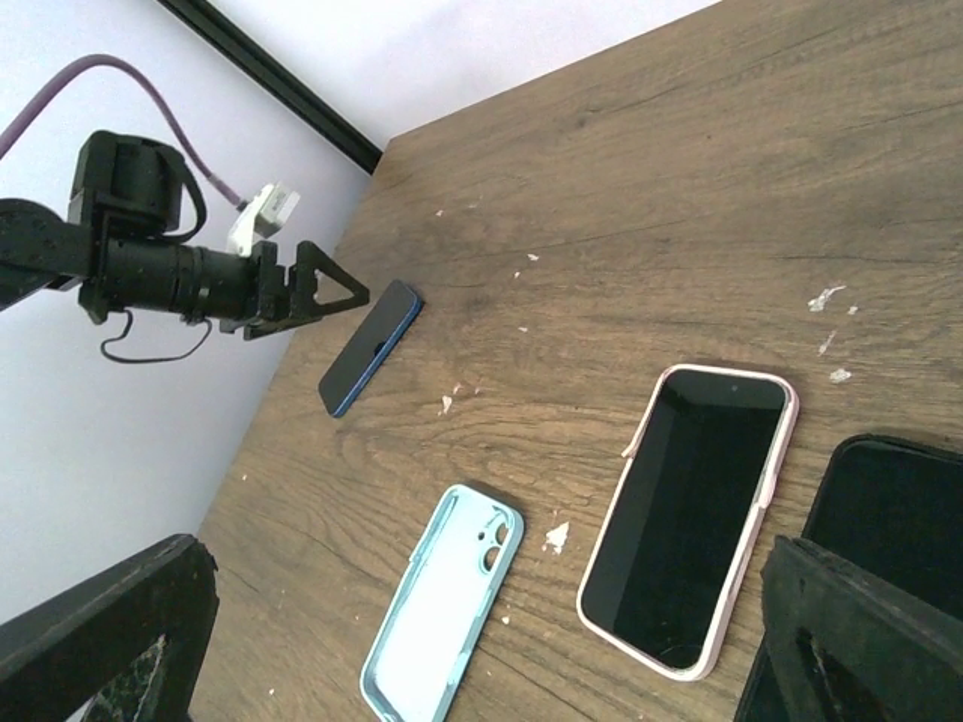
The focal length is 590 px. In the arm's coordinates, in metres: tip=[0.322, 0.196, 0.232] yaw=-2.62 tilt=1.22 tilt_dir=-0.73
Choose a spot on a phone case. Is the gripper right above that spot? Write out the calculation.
Phone case: at (419, 655)
Going straight down, the gripper lands at: (852, 714)
Gap right in the image ≈ -0.239 m
Gap up in the image ≈ 0.051 m
Image right, in the arm's axes = (cos(yaw), sin(yaw)) = (cos(-2.62), sin(-2.62)) = (-0.867, -0.498)
Image up, in the arm's axes = (-sin(yaw), cos(yaw)) = (0.498, -0.867)
Move = gap right × image right + gap up × image up = -0.239 × (-0.867, -0.498) + 0.051 × (0.498, -0.867) = (0.233, 0.075) m
Goal = tip + move = (0.322, 0.196) + (0.233, 0.075) = (0.555, 0.271) m
Distance to move = √(0.233² + 0.075²) = 0.245 m
Lined up (within 0.02 m)? 0.245 ≥ 0.02, so no
